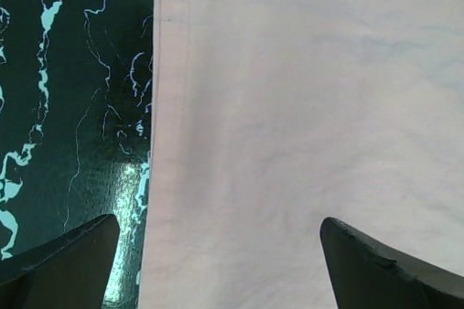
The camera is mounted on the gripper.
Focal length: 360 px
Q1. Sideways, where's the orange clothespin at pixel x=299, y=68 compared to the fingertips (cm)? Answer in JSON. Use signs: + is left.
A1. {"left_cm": null}

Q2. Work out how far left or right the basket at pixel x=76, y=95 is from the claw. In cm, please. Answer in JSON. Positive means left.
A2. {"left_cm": null}

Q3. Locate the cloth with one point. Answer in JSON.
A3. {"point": [323, 141]}

